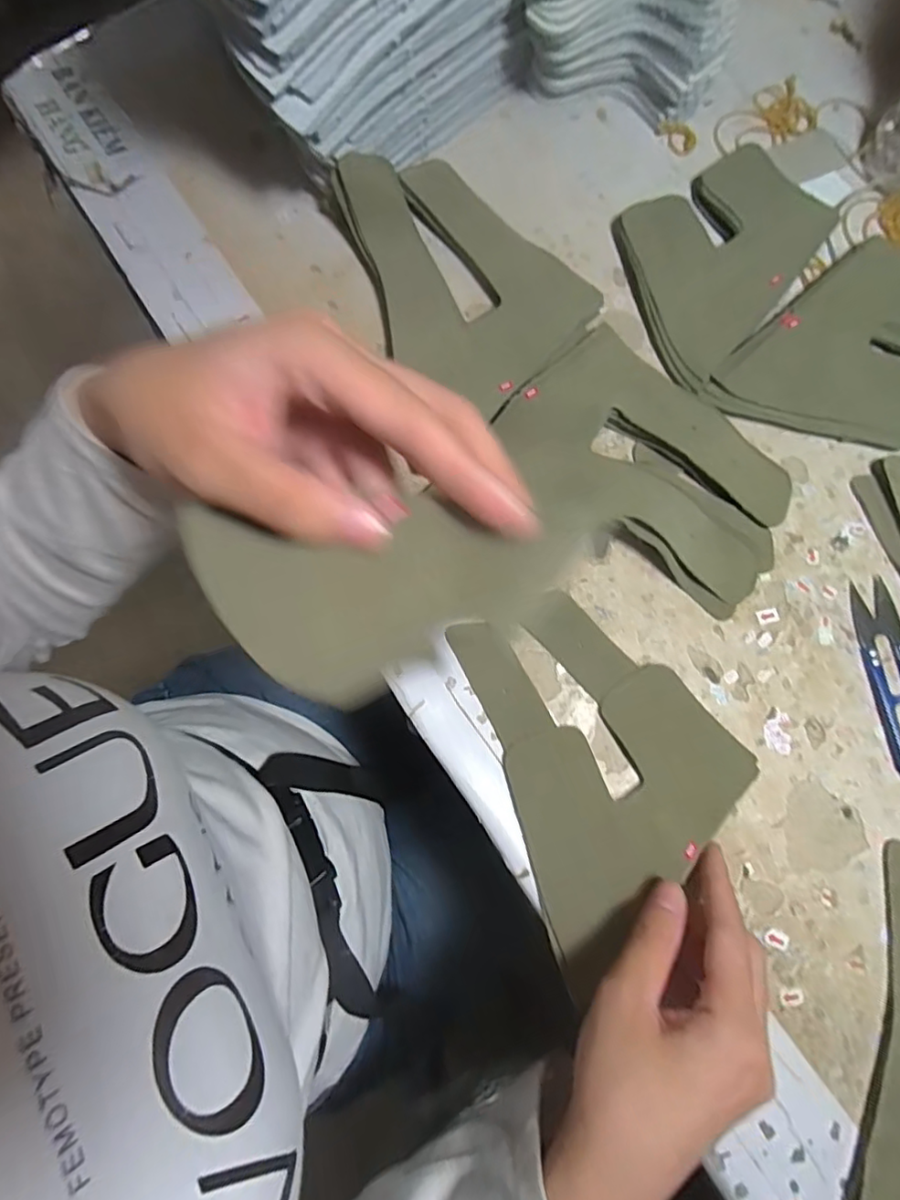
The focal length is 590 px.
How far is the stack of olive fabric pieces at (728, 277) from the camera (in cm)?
35.1
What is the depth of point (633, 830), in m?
0.295
